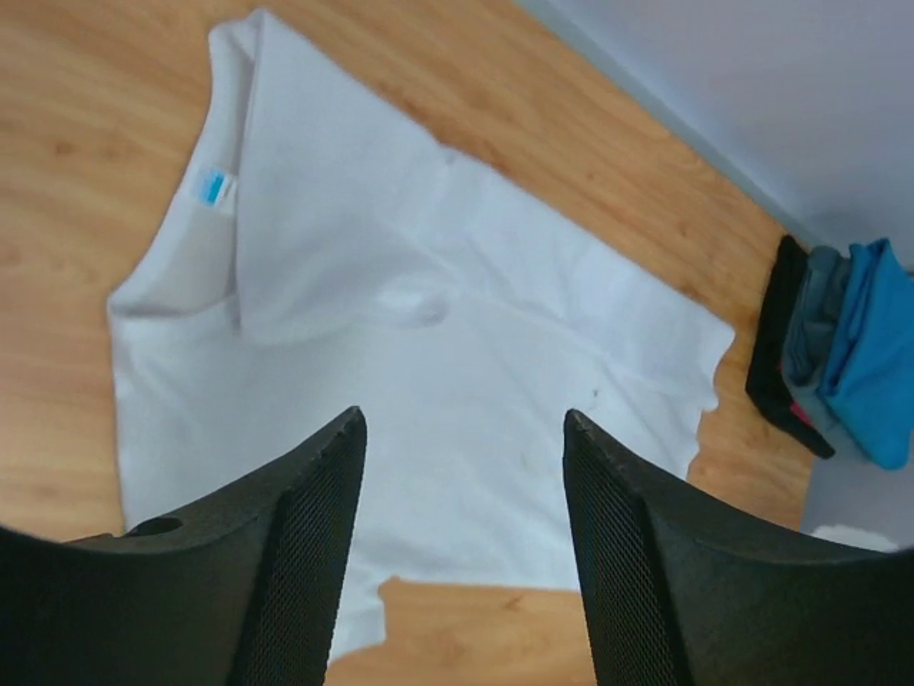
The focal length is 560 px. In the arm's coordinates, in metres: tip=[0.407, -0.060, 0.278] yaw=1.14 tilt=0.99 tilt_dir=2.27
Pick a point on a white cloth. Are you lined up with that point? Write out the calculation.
White cloth: at (337, 263)
Where the gripper would land, going straight down: (248, 376)
Gap right in the picture: about 0.061 m
Gap up in the picture: about 0.079 m
Picture right, in the arm's axes = (cos(yaw), sin(yaw)) = (cos(1.14), sin(1.14)) = (0.418, 0.909)
Picture up, in the arm's axes = (-sin(yaw), cos(yaw)) = (-0.909, 0.418)
Move = gap right * picture right + gap up * picture up = 0.061 * (0.418, 0.909) + 0.079 * (-0.909, 0.418) = (-0.046, 0.088) m
Goal = tip + move = (0.407, -0.060) + (-0.046, 0.088) = (0.361, 0.028) m
Distance to move = sqrt((-0.046)^2 + 0.088^2) = 0.099 m
Lined up (within 0.02 m)? 0.099 >= 0.02, so no
